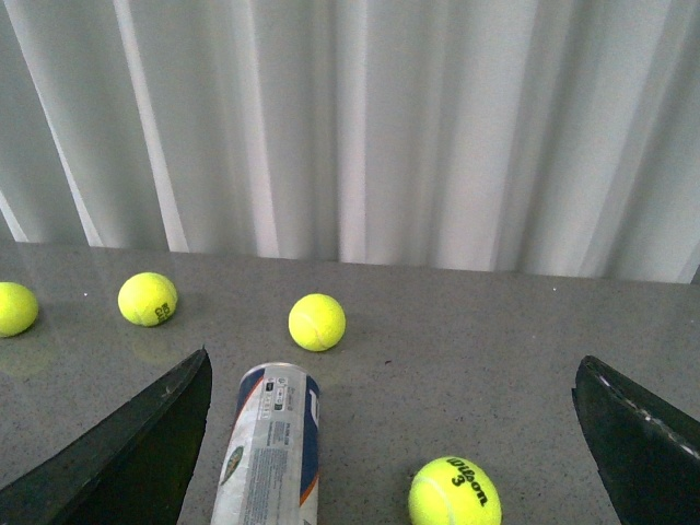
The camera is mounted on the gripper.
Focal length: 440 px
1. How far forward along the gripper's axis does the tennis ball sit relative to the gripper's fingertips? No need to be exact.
11 cm.
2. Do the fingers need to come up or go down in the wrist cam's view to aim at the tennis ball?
Down.
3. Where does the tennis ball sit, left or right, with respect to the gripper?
Right.
